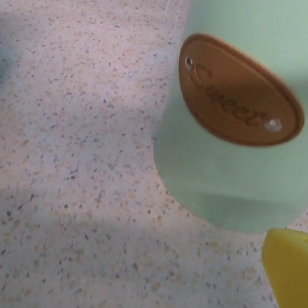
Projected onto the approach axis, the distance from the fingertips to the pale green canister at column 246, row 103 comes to 0.033 meters.
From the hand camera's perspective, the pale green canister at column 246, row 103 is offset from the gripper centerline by 0.036 meters up.
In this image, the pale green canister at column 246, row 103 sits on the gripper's right.
